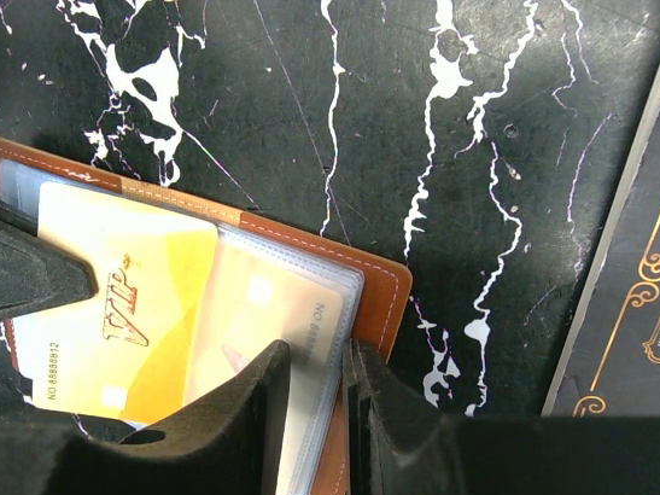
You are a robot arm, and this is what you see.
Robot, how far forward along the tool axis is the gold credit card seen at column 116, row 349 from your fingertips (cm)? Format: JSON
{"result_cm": 1}
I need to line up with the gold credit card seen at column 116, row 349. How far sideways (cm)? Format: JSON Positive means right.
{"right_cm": -7}
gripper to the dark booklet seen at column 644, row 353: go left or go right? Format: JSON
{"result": "right"}
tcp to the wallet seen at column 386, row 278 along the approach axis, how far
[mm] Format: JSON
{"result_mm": 11}
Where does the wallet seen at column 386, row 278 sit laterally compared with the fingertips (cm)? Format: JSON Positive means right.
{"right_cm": 2}
